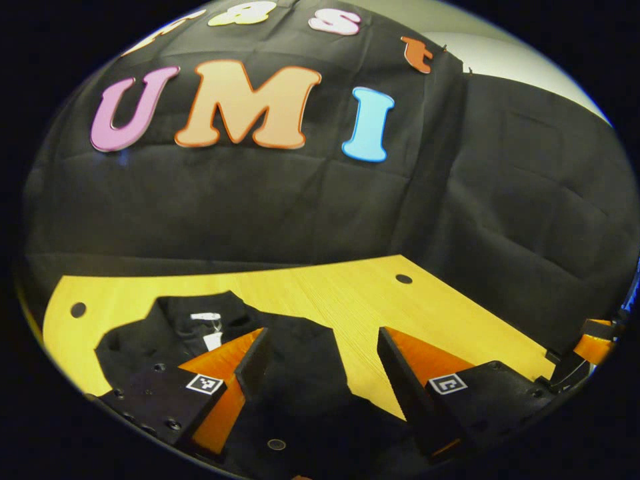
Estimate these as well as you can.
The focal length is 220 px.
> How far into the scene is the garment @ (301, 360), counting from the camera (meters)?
The garment @ (301, 360) sits about 0.272 meters away.
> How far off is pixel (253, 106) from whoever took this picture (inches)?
Looks like 16.1 inches.
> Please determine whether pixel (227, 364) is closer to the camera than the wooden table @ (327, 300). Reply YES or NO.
YES.
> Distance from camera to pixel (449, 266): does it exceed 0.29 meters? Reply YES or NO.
YES.
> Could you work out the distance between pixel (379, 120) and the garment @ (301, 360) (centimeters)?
The distance is about 71.2 centimeters.
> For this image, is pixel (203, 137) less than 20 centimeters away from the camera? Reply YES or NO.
NO.
